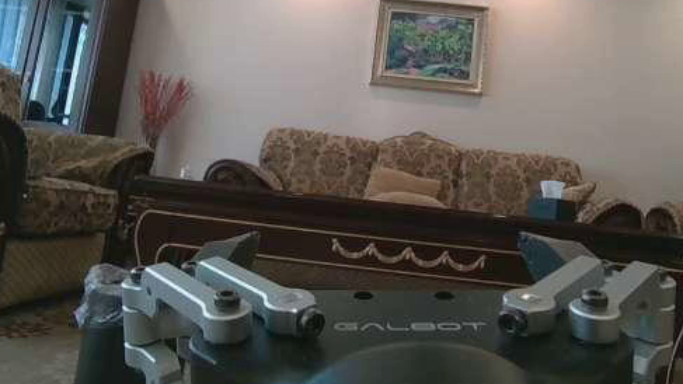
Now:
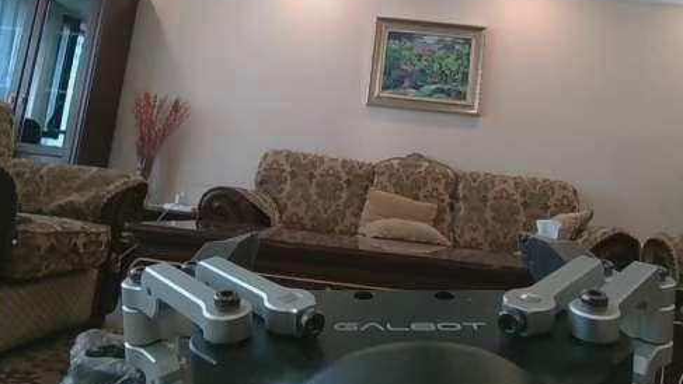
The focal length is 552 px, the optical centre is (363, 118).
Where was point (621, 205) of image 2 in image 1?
[624, 183]
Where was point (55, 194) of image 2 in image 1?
[63, 160]
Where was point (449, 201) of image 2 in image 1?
[452, 177]
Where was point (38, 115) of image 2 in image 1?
[43, 97]
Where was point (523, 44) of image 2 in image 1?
[526, 23]
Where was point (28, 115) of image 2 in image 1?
[33, 97]
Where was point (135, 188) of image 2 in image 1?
[141, 156]
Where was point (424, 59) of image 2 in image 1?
[427, 39]
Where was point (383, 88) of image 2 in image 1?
[386, 68]
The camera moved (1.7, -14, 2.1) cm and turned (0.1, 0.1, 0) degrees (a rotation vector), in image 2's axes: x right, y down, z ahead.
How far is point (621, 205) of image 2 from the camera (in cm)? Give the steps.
Match in image 1: (624, 183)
Lens distortion: small
Without the rotation = (624, 183) rotated by (-0.1, -0.1, 0) degrees = (623, 184)
Disparity in y = 184 - 205 = -21 px
Pixels from centre = 184 - 118 = 66 px
Depth = (focal length · move down - pixels from centre · move ahead) / disparity = (552 · (-14) - 66 · 2.1) / (-21) = (-7728 - 138.6) / (-21) = -7866.6 / (-21) = 374.6 cm
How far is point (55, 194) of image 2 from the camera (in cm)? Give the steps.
Match in image 1: (63, 160)
Lens distortion: small
Without the rotation = (63, 160) rotated by (-0.1, -0.1, 0) degrees = (62, 161)
Disparity in y = 161 - 194 = -33 px
Pixels from centre = 161 - 118 = 43 px
Depth = (focal length · move down - pixels from centre · move ahead) / disparity = (552 · (-14) - 43 · 2.1) / (-33) = (-7728 - 90.3) / (-33) = -7818.3 / (-33) = 236.9 cm
